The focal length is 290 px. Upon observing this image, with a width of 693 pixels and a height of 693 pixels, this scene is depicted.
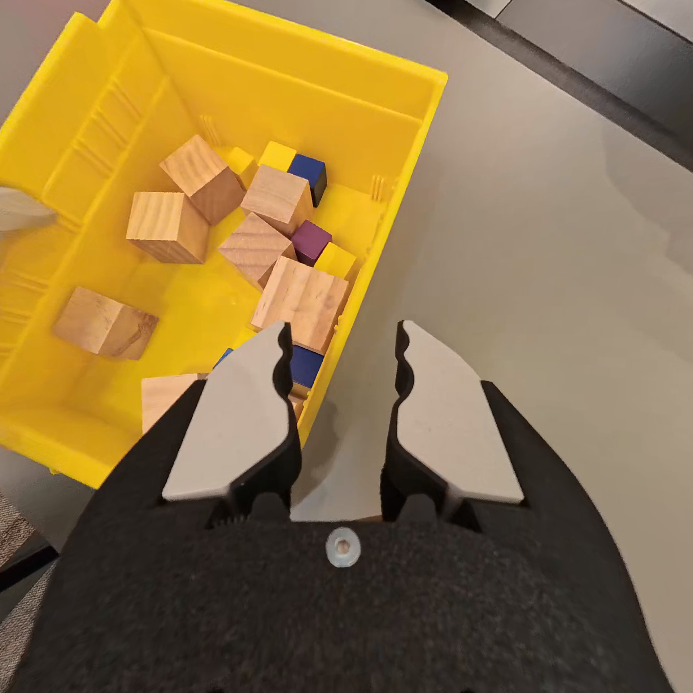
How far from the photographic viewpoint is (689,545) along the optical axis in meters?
0.21

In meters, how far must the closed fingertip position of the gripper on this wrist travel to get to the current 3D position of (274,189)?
0.14

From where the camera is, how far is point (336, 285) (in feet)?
0.63

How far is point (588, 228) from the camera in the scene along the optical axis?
0.826 ft

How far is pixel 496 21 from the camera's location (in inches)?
11.14

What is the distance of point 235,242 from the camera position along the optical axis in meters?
0.21

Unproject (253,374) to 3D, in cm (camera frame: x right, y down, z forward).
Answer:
(-3.0, 0.9, 9.3)

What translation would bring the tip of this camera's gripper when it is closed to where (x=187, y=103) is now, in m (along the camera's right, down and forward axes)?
(-0.127, -0.186, 0.091)

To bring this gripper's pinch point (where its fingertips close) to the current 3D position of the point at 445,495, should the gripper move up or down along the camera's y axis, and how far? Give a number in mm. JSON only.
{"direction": "down", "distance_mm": 43}

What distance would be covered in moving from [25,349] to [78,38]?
7.55 inches

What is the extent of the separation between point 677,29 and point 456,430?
1.569 feet

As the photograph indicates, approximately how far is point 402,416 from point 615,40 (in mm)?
440

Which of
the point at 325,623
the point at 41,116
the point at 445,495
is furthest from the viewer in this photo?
the point at 41,116

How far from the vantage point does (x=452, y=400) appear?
0.277ft

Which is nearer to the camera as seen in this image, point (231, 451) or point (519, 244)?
point (231, 451)

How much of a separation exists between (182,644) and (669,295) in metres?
0.36

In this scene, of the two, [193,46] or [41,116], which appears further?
[193,46]

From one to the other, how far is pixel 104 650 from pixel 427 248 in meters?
0.27

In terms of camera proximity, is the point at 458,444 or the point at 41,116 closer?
the point at 458,444

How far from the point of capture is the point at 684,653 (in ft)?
0.67

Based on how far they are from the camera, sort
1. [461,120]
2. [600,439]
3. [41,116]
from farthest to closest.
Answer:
1. [461,120]
2. [600,439]
3. [41,116]

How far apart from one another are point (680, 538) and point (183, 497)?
0.34 metres

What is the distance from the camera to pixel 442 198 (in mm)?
258

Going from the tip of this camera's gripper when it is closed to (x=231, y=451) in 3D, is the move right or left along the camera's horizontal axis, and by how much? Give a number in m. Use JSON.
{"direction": "left", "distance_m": 0.027}

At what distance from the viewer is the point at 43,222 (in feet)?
0.57

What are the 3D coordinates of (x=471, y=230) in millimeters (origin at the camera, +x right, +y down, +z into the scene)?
(109, -101, 254)

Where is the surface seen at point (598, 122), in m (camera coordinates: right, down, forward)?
(0.231, -0.205, 0.266)
